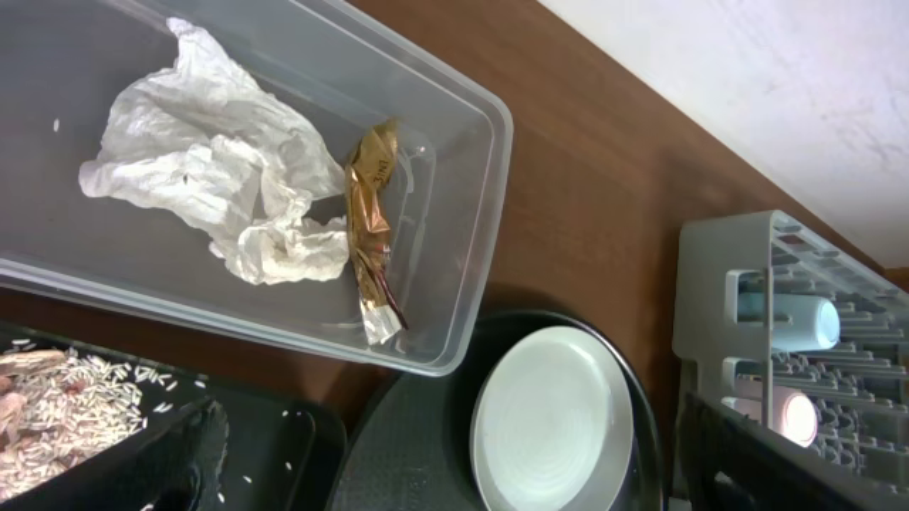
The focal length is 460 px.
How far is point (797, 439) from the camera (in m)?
0.454
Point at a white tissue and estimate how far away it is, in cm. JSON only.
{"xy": [206, 142], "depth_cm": 26.4}
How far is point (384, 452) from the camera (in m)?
0.344
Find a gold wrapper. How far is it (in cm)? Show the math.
Position in the image: (374, 158)
Endpoints: (370, 130), (379, 343)
Apparent size = sqrt((379 - 370)^2 + (343 - 130)^2) = 213 px
True size: about 15.2 cm
Depth = focal length * true size / apparent size = 460 * 15.2 / 213 = 32.8 cm
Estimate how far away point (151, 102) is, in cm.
27.5
